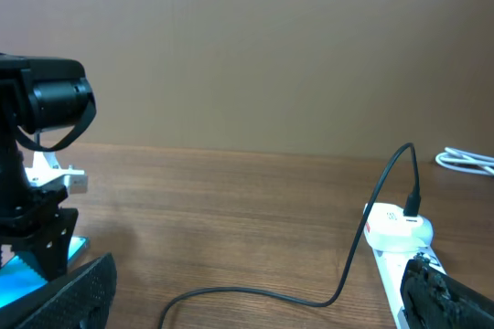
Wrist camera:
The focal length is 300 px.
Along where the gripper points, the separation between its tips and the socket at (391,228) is 19.7cm.
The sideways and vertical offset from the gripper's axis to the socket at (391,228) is 14.5cm to the right and 13.1cm down.
